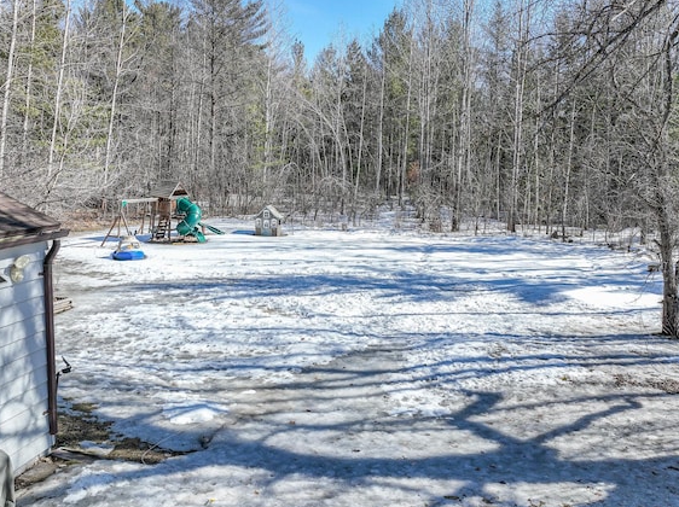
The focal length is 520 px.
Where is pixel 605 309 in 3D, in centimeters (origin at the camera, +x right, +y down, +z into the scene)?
(512, 108, 1007)

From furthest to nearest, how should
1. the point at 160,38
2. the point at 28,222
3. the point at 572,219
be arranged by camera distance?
the point at 160,38 → the point at 572,219 → the point at 28,222

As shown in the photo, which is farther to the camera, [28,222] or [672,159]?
[672,159]

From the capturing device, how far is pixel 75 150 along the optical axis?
17.2 meters

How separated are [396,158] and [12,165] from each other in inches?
1365

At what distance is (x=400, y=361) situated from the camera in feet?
23.8

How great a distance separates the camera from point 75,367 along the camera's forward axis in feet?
21.6

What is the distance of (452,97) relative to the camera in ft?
112

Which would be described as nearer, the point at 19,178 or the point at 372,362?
the point at 372,362

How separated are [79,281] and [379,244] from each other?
34.4 feet

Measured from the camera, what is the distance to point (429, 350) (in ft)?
25.2

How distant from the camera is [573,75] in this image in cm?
449

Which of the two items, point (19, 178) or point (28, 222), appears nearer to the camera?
point (28, 222)

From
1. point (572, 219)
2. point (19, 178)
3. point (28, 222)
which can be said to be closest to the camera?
point (28, 222)

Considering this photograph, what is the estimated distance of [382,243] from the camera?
1963cm

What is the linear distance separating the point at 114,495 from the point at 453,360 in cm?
478

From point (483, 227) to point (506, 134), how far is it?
6.83 metres

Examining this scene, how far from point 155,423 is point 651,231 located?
8792mm

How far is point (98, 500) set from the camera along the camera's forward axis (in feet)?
12.3

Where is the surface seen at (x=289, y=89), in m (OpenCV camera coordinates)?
(-3.14, -10.25, 32.86)

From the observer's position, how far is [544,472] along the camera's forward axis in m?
4.41

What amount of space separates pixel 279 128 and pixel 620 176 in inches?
1173

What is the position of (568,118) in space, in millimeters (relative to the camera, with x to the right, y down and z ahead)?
(11268, -6626, 25957)
